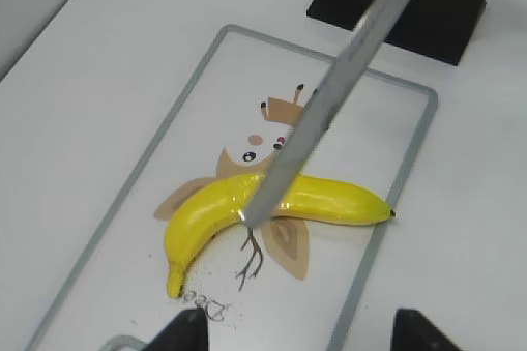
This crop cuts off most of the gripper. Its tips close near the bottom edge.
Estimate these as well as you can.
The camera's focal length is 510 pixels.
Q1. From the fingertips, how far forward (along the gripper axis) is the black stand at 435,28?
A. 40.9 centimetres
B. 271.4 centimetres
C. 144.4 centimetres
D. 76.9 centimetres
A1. A

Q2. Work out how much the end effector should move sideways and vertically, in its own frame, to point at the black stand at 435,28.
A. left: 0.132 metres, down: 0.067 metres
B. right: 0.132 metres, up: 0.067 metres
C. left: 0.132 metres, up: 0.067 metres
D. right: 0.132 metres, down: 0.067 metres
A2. B

